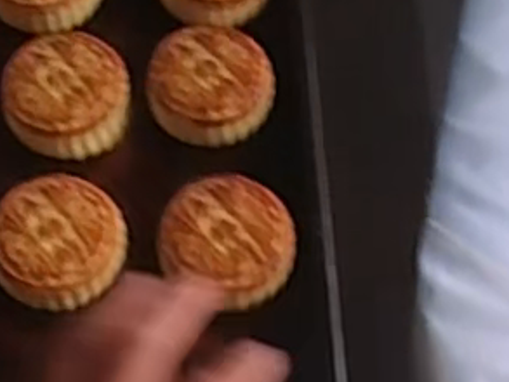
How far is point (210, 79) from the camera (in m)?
0.59
